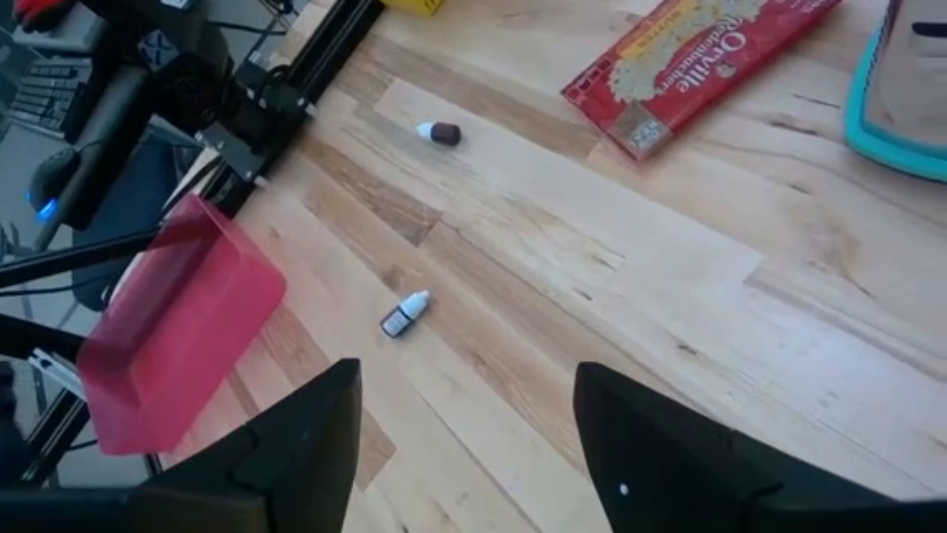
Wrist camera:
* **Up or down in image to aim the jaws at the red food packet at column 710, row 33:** up
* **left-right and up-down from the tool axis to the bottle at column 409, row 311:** 0.8 inches left, 4.5 inches down
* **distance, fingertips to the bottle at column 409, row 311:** 13.2 inches
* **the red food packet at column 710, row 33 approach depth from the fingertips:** 12.7 inches
